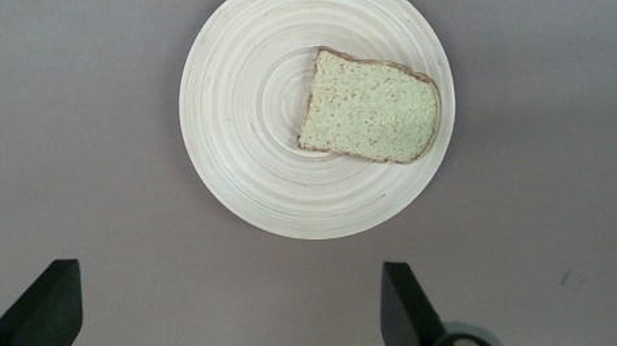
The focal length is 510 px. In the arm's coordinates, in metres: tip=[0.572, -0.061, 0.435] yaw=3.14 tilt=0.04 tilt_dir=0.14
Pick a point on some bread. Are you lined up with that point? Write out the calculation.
Bread: at (371, 109)
Spot straight below the gripper: (268, 117)
Error right in the picture: about 0.116 m
Error up in the picture: about 0.010 m
Picture right, in the arm's axes = (cos(yaw), sin(yaw)) = (cos(3.14), sin(3.14)) = (-1.000, 0.002)
Picture up, in the arm's axes = (-sin(yaw), cos(yaw)) = (-0.002, -1.000)
Move = error right * picture right + error up * picture up = 0.116 * (-1.000, 0.002) + 0.010 * (-0.002, -1.000) = (-0.116, -0.010) m
Goal = tip + move = (0.572, -0.061) + (-0.116, -0.010) = (0.456, -0.071) m
Length of the move = sqrt((-0.116)^2 + (-0.010)^2) = 0.116 m
Lined up (within 0.02 m)? 0.116 >= 0.02, so no
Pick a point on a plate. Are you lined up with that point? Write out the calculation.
Plate: at (254, 50)
Spot straight below the gripper: (268, 117)
Error right in the picture: about -0.013 m
Error up in the picture: about 0.078 m
Picture right, in the arm's axes = (cos(yaw), sin(yaw)) = (cos(3.14), sin(3.14)) = (-1.000, 0.002)
Picture up, in the arm's axes = (-sin(yaw), cos(yaw)) = (-0.002, -1.000)
Move = error right * picture right + error up * picture up = -0.013 * (-1.000, 0.002) + 0.078 * (-0.002, -1.000) = (0.013, -0.078) m
Goal = tip + move = (0.572, -0.061) + (0.013, -0.078) = (0.585, -0.139) m
Length of the move = sqrt(0.013^2 + (-0.078)^2) = 0.079 m
Lined up (within 0.02 m)? 0.079 >= 0.02, so no
